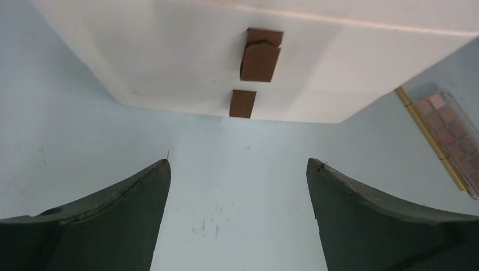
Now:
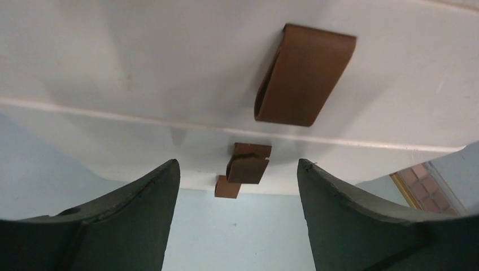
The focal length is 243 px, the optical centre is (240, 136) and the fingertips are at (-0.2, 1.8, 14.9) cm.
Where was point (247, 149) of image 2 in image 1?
[260, 35]
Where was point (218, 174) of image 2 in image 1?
[233, 87]
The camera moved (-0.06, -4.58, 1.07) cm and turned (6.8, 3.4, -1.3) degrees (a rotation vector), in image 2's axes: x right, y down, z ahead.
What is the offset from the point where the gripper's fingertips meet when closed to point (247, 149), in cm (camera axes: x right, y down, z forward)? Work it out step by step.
Match in image 1: (260, 35)
Lens distortion: small
Corrected for the turn = (260, 35) rotated by (-6.8, -3.4, 1.3) degrees = (247, 68)
Parallax in y = 68 - 149 = -81 px
Pixels from centre = 68 - 136 = -68 px
Depth = (focal length * move down - pixels from centre * move ahead) / parallax = (243 * (-4.58) - (-68) * 1.07) / (-81) = (-1112.94 - (-72.76)) / (-81) = -1040.18 / (-81) = 12.8 cm
Right of the camera = (x - centre x) * depth / focal length = (247 - 240) * 12.8 / 243 = 0.4 cm
Down from the camera = (y - centre y) * depth / focal length = (149 - 136) * 12.8 / 243 = 0.7 cm
Offset = (right, down, depth) - fingertips = (0.4, 0.7, 12.8) - (-0.2, 1.8, 14.9) = (0.6, -1.1, -2.1) cm
Between the fingers? no
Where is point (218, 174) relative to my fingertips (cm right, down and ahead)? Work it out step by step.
Match in image 1: (233, 87)
Lens distortion: small
Corrected for the turn = (233, 87) rotated by (-6.8, -3.4, 1.3) degrees = (220, 116)
Parallax in y = 116 - 174 = -58 px
Pixels from centre = 116 - 136 = -20 px
Depth = (focal length * move down - pixels from centre * move ahead) / parallax = (243 * (-4.58) - (-20) * 1.07) / (-58) = (-1112.94 - (-21.4)) / (-58) = -1091.54 / (-58) = 18.8 cm
Right of the camera = (x - centre x) * depth / focal length = (218 - 240) * 18.8 / 243 = -1.7 cm
Down from the camera = (y - centre y) * depth / focal length = (174 - 136) * 18.8 / 243 = 2.9 cm
Offset = (right, down, depth) - fingertips = (-1.7, 2.9, 18.8) - (-0.2, 1.8, 14.9) = (-1.5, 1.1, 3.9) cm
Between the fingers? no
